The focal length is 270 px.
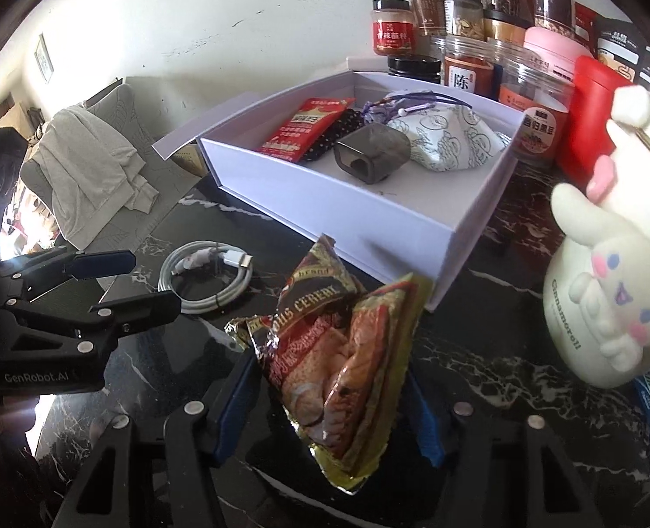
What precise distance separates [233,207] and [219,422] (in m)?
0.195

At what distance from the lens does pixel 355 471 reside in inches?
3.04

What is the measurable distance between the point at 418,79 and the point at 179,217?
1.066 ft

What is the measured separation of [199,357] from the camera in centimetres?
14.3

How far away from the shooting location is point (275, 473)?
3.89 inches

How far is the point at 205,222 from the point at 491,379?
0.244 m

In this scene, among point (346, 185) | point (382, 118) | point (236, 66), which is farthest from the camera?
point (236, 66)

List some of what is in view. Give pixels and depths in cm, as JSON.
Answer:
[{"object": "cereal packet", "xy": [338, 357], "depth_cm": 9.0}]

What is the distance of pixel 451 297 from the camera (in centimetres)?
14.5

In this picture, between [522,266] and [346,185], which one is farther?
[522,266]

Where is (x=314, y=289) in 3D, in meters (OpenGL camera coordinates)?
(-0.004, -0.010, -0.105)

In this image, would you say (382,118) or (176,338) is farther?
(382,118)

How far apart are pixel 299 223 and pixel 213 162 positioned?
0.371 ft

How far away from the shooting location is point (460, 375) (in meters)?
0.116

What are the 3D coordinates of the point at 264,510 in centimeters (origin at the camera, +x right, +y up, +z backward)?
(-3.0, -11.8, -8.6)

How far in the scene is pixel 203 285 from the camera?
177 millimetres

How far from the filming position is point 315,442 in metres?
0.079

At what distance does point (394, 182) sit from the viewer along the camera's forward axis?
0.683 feet
